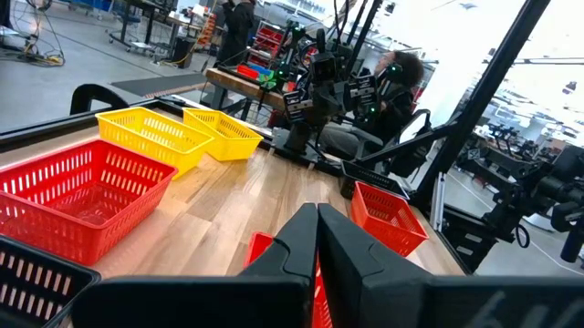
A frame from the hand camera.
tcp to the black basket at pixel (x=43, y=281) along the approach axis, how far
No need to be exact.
~0.08 m

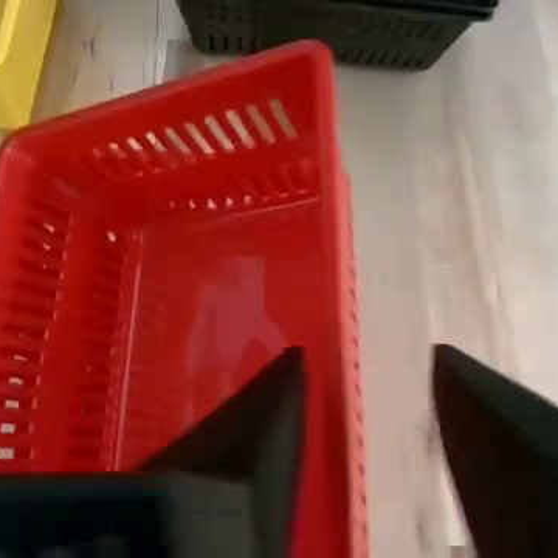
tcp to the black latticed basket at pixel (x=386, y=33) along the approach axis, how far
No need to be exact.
~0.18 m

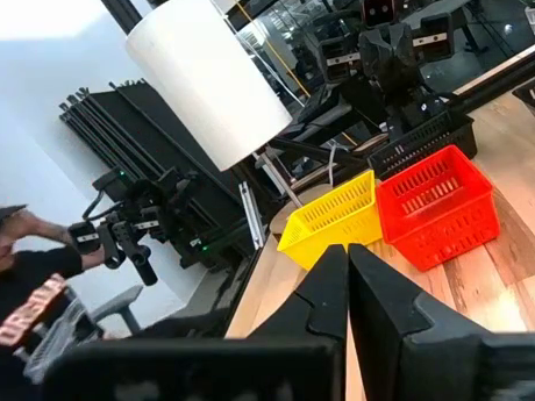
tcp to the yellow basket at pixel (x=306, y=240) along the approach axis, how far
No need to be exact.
~0.35 m

